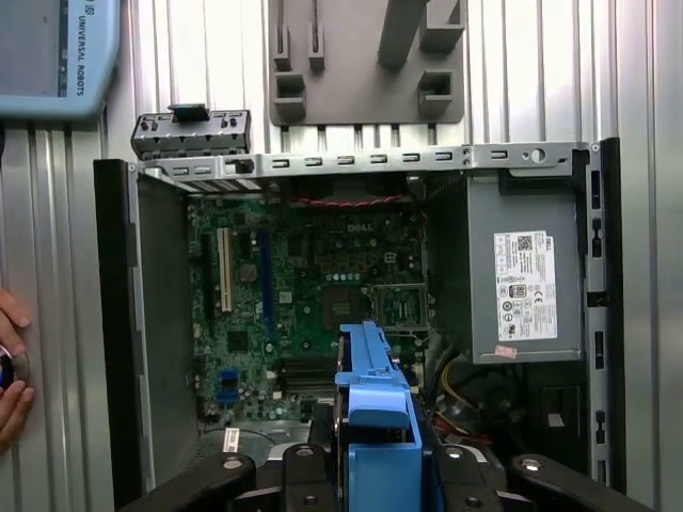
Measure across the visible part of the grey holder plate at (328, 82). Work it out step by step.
True span ≈ 20.4 cm
Opposite edges: (270, 62), (462, 62)
Span in the image = 462 − 270 = 192 px
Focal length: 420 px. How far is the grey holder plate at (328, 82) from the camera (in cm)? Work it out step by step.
Distance from the camera = focal length × true span ÷ span in the image = 420 × 20.4 ÷ 192 = 44.6 cm
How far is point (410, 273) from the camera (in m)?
0.44
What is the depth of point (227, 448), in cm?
38.4
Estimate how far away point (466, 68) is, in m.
0.46
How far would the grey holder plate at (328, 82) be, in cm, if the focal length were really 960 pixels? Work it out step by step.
Distance from the camera = focal length × true span ÷ span in the image = 960 × 20.4 ÷ 192 = 102.0 cm
